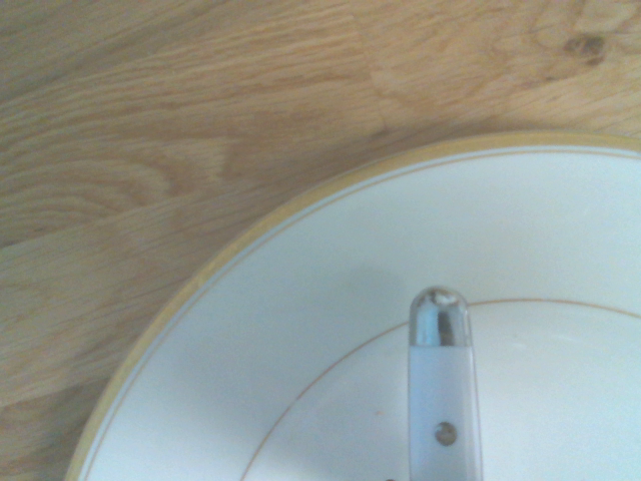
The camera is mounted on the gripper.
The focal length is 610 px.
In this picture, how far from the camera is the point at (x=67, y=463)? 0.187 m.
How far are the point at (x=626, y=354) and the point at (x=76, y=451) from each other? 0.140 m.
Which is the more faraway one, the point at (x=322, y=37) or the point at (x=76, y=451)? The point at (x=322, y=37).
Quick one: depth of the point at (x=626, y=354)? 0.148 m.
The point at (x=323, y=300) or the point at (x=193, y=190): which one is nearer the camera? The point at (x=323, y=300).
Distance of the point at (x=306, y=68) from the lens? 0.187 m.
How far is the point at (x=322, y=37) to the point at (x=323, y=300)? 0.084 m.
